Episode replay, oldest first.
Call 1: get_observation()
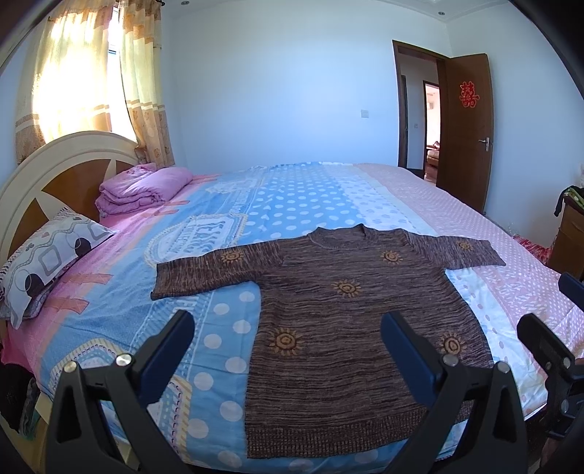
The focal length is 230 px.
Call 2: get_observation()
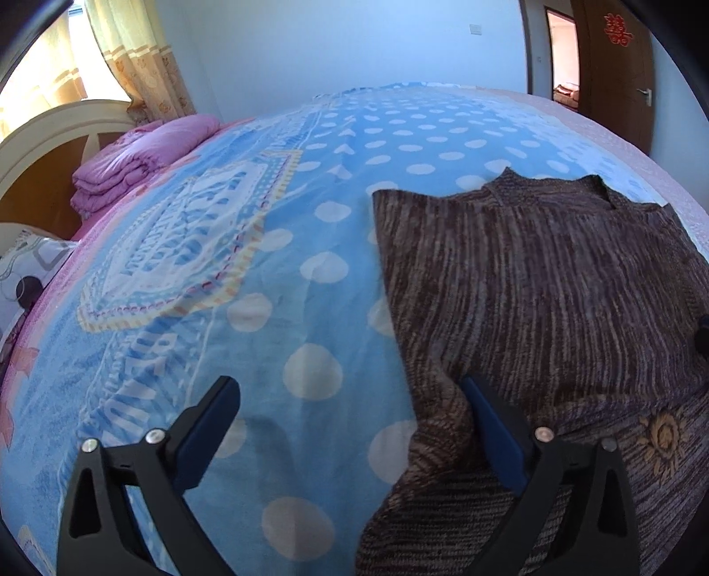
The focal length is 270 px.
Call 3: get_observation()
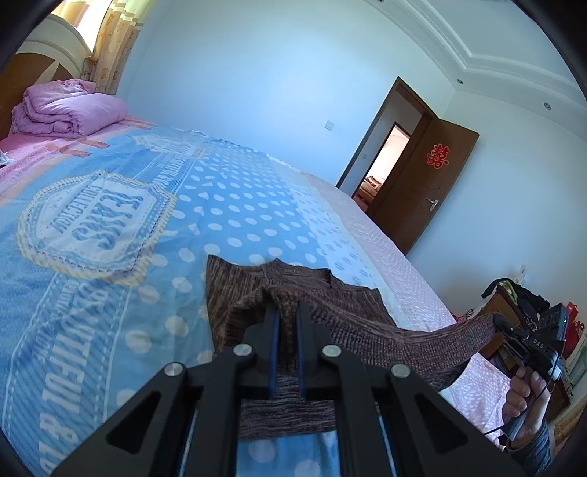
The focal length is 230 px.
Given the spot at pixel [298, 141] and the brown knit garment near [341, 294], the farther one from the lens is the spot at pixel [298, 141].
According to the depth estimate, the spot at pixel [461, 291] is 1.70 m from the camera.
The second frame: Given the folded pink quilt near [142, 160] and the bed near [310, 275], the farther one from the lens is the folded pink quilt.
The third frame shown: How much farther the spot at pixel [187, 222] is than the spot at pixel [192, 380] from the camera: 0.35 m.
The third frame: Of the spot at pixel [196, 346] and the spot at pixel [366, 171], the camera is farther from the spot at pixel [366, 171].
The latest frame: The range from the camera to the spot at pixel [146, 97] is 1.43 m.
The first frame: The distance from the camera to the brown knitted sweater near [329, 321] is 0.34 m.
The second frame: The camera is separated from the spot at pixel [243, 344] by 0.14 m.
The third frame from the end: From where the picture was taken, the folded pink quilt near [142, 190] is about 0.95 m away.
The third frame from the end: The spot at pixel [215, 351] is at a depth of 0.30 m.
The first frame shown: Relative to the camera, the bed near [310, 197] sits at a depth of 0.86 m.
